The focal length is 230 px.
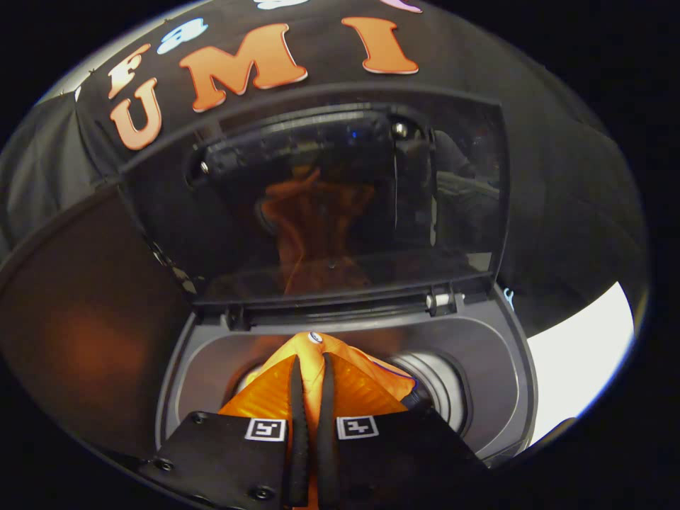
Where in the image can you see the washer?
(511, 397)

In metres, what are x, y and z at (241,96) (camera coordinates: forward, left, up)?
(0.471, 0.274, 0.557)

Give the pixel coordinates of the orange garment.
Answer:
(313, 368)

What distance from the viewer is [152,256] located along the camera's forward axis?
0.783 ft

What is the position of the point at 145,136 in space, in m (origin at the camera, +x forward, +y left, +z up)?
(0.493, 0.712, 0.537)

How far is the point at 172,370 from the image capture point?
22.1 cm

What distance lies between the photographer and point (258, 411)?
6.7 centimetres

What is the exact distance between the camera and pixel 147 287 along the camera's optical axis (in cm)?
22.4

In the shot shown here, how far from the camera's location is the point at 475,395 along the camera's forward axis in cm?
18.1

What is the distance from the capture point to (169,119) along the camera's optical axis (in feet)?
1.55

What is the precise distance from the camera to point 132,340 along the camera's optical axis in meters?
0.18

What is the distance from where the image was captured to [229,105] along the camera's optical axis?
0.49 metres

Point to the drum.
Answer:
(440, 386)

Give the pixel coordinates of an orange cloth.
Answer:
(348, 386)
